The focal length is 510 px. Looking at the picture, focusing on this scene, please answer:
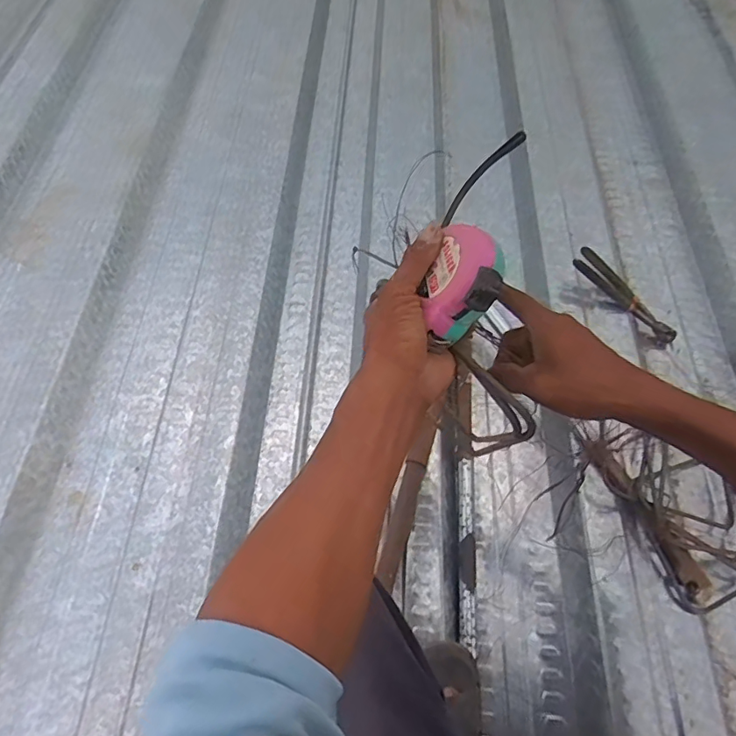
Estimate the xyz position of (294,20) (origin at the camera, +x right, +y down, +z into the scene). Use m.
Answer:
(-0.200, -0.951, 1.388)

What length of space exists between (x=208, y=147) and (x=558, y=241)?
82.2 cm

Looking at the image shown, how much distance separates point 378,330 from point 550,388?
0.14 metres

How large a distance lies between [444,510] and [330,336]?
383 mm

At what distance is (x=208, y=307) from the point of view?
0.93m

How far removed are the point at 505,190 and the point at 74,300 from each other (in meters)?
0.91

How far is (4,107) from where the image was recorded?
1.30 meters

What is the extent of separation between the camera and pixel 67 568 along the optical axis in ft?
2.52

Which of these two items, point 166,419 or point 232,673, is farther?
point 166,419

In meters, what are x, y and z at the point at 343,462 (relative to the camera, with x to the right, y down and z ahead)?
(-0.016, 0.059, 0.316)

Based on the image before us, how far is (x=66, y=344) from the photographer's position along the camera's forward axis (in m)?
0.91

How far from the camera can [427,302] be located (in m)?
0.38

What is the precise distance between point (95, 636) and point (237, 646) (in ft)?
2.08

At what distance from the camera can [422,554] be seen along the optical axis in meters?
0.71

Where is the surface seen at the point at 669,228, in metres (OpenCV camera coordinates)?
(0.604, -0.280, 1.015)

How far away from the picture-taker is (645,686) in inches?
24.32

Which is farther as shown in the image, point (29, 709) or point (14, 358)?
point (14, 358)

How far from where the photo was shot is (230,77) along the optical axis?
1.28 m

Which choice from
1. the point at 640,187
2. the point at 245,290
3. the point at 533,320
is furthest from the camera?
the point at 640,187

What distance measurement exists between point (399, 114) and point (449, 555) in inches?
37.87

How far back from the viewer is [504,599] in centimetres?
70.8

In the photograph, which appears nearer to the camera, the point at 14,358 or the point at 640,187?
the point at 14,358

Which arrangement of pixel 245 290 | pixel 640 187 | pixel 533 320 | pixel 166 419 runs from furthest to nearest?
pixel 640 187
pixel 245 290
pixel 166 419
pixel 533 320
